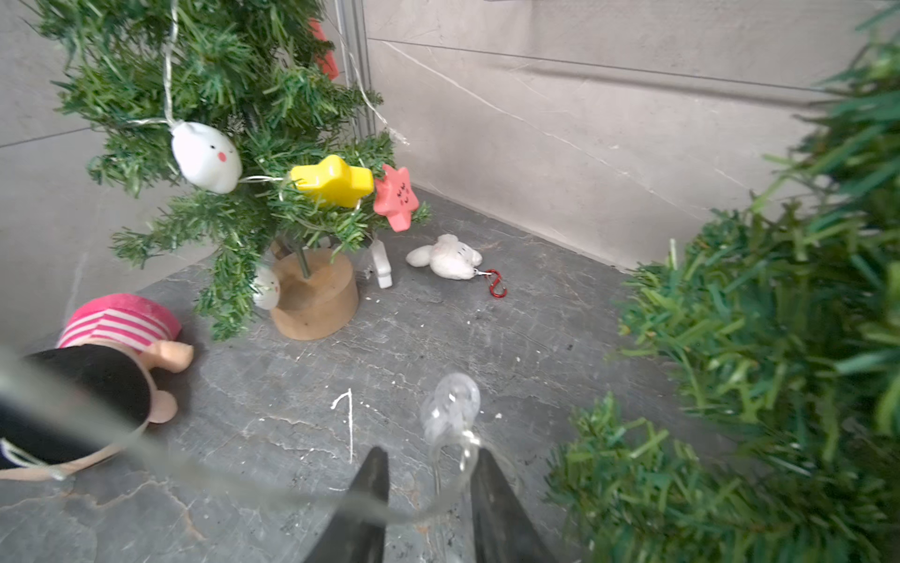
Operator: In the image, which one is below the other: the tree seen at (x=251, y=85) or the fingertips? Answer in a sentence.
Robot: In the image, the fingertips are below the tree seen at (x=251, y=85).
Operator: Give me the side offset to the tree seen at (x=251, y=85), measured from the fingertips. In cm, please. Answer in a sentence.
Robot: The lateral move that lines the hand up with the tree seen at (x=251, y=85) is 12cm to the left.
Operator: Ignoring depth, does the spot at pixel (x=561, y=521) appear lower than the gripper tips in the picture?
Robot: Yes.
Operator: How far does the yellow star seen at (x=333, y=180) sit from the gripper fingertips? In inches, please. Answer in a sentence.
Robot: Measured from the fingertips, the yellow star seen at (x=333, y=180) is 7in away.
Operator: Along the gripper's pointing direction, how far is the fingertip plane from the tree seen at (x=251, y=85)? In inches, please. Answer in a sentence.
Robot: The forward distance from the fingertips along the gripper's axis to the tree seen at (x=251, y=85) is 7in.
